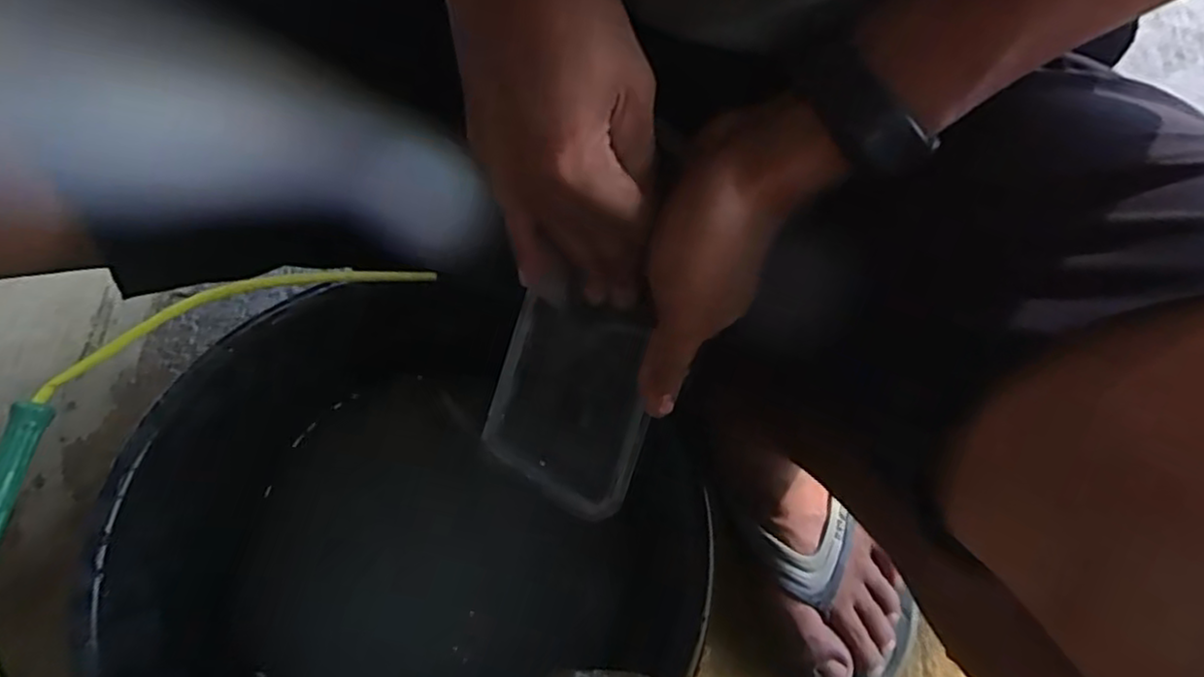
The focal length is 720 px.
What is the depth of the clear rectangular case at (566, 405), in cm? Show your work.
Endpoints: (642, 313), (577, 515)
Actual size ≈ 10.9 cm
Size in pixels = √((642 − 577)² + (515 − 313)²) = 212 px
Depth = focal length × actual size / size in pixels = 720 × 10.9 / 212 = 37.0 cm
